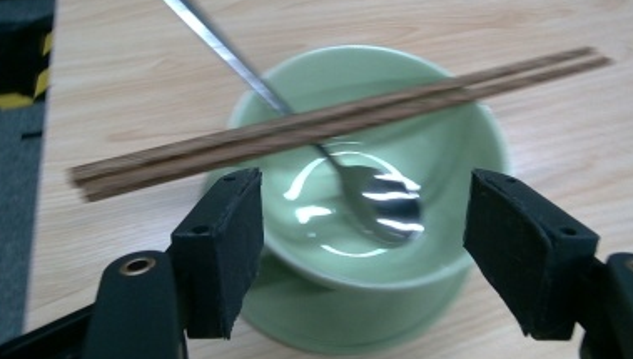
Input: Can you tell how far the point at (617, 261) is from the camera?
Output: Maybe 6.3cm.
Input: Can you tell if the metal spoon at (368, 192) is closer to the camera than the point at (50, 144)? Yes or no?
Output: yes
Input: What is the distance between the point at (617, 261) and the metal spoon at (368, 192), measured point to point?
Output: 12.0cm or so.
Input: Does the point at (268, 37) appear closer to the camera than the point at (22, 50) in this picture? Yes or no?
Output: yes
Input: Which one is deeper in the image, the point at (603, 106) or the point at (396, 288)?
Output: The point at (603, 106) is the more distant one.
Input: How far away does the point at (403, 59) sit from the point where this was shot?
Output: It's 18.1cm away.
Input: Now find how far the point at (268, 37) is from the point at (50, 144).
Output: The distance is about 16.4cm.
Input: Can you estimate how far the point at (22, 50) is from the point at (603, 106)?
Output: They're about 134.9cm apart.
